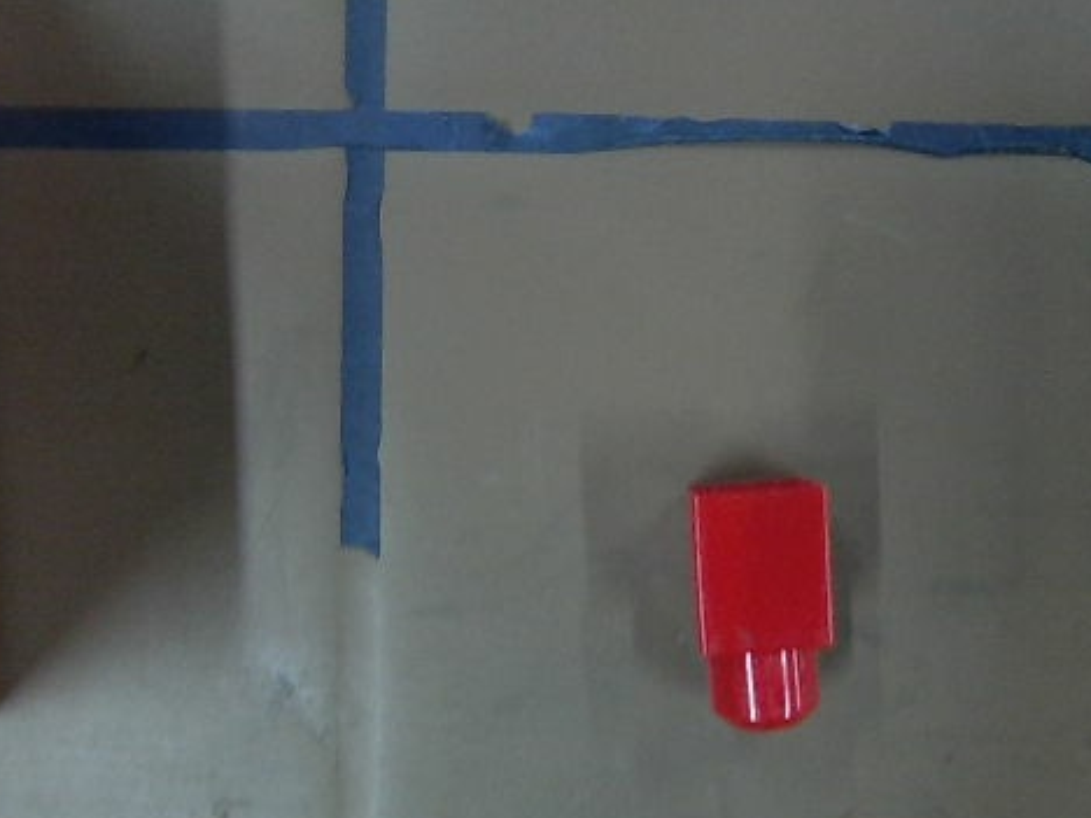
**Width across the red block at (x=761, y=537), please. In millimeters, please. Tell me briefly.**
Something like 30 millimetres.

**How long is the red block at (x=761, y=537), as best you can tell in millimeters? Tell me briefly.**
Around 57 millimetres long.

